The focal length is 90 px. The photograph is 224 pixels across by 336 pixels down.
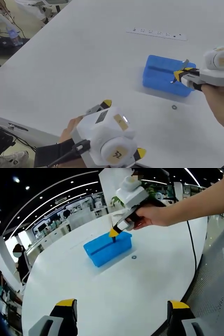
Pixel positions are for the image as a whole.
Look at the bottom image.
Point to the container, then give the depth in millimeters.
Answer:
(108, 247), 281 millimeters

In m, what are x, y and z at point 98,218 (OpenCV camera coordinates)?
(-0.175, -0.440, 1.059)

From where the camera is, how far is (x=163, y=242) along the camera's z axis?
1.002ft

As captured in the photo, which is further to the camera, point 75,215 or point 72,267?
point 75,215

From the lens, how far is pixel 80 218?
153.3cm

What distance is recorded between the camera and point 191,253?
209mm

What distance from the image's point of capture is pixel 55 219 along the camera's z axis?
13.529 feet

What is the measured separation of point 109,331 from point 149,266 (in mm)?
204

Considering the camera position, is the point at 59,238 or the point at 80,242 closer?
the point at 80,242

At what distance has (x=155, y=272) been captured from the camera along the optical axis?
0.688 ft

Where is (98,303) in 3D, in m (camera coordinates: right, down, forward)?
(-0.037, 0.127, 0.186)

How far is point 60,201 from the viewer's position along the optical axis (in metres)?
3.873

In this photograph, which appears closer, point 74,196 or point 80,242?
point 80,242

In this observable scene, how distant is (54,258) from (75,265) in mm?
289

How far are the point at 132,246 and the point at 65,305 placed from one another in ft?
1.011

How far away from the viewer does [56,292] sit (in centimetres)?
25.2

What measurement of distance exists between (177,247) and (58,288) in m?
0.482

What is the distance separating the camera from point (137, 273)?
228 mm
